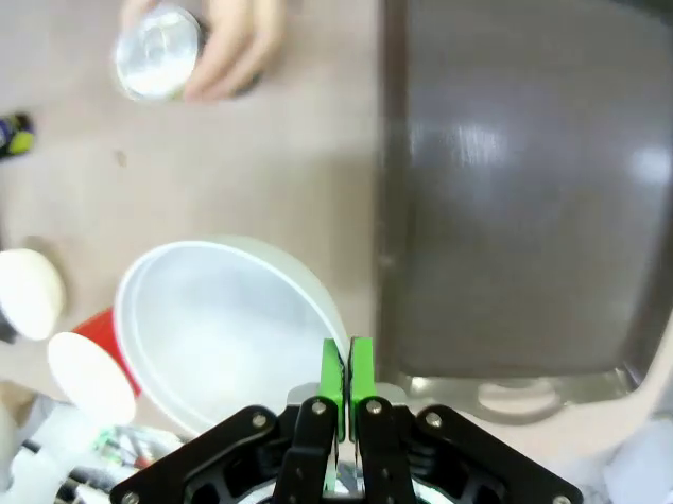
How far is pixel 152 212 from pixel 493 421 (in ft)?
1.203

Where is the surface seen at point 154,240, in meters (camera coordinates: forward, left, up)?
(0.333, 0.170, 0.011)

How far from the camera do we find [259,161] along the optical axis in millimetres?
292

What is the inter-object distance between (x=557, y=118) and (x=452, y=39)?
96 millimetres

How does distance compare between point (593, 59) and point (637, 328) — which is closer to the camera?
point (593, 59)

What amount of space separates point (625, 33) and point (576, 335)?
27.1 centimetres

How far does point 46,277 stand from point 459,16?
1.568 ft

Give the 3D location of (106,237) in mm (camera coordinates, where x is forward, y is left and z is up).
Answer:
(340, 231, 16)

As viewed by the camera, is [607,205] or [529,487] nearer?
[529,487]

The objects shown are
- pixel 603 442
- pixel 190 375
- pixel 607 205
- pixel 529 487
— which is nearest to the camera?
pixel 529 487

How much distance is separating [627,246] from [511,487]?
297 millimetres

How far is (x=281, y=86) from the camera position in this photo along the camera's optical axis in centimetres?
26.8

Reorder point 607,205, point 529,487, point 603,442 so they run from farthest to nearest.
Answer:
point 603,442 → point 607,205 → point 529,487

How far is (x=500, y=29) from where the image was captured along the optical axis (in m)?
0.225

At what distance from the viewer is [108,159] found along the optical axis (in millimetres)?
308

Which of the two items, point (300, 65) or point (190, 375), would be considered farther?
point (300, 65)

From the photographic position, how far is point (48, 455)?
51.9cm

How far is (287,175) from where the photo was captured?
29.3cm

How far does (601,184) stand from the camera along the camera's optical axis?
9.96 inches

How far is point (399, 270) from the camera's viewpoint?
30.6 cm

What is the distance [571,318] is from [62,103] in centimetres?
52.6

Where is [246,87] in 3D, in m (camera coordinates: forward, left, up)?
(0.270, 0.068, 0.125)

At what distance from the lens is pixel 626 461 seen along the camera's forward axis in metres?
1.412
